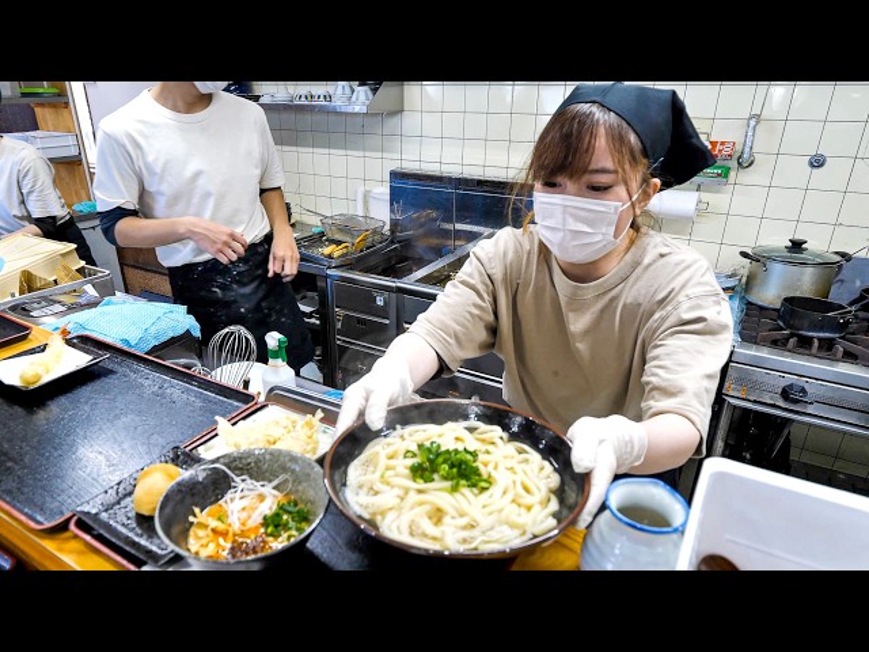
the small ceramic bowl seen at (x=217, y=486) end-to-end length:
17.3 cm.
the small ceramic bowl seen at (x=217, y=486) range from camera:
64.0 cm.
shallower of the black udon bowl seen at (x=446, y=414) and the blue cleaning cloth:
The black udon bowl.
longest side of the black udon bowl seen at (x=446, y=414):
28.3 cm.
